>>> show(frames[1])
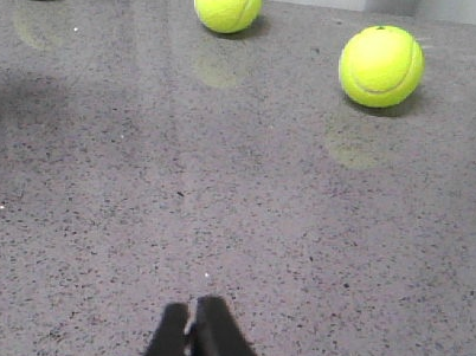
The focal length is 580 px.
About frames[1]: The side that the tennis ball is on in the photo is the right.
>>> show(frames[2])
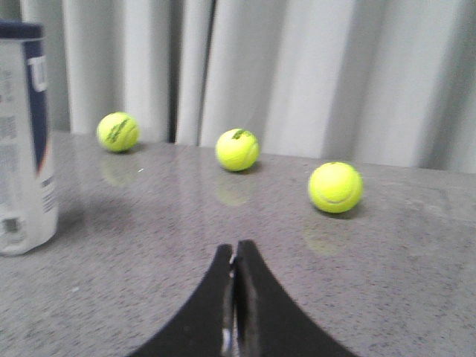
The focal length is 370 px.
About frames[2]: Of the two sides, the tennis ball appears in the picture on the right.
